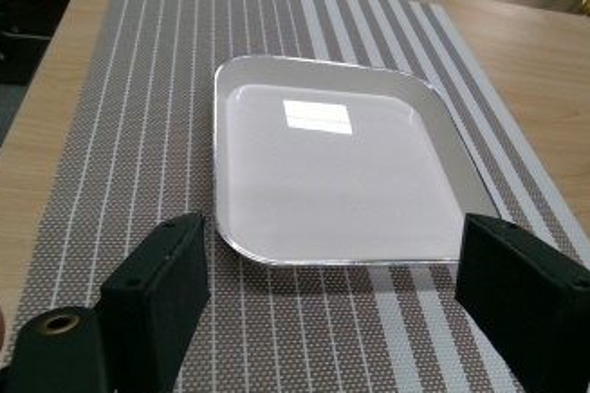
In this photo, of the white tray @ <349, 184> and the placemat @ <340, 348>, the more distant one is the white tray.
The width of the white tray @ <349, 184> is 6.0 inches.
